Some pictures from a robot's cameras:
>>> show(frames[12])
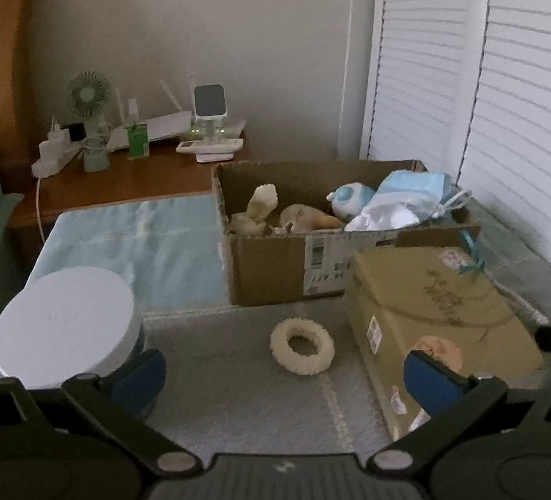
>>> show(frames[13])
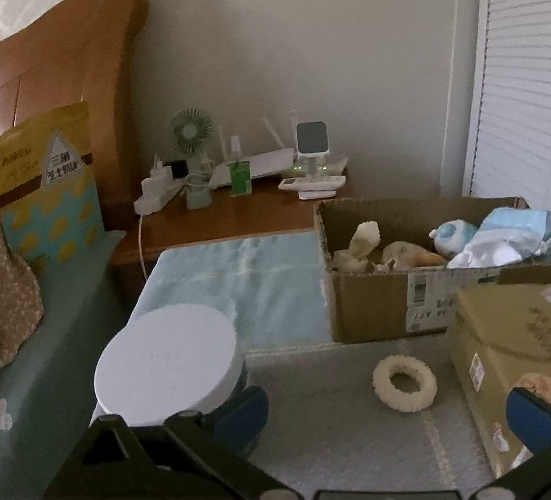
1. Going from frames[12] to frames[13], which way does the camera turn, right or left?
Left.
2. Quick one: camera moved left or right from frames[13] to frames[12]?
Right.
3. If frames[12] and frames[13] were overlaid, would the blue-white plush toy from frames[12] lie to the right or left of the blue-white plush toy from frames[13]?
Left.
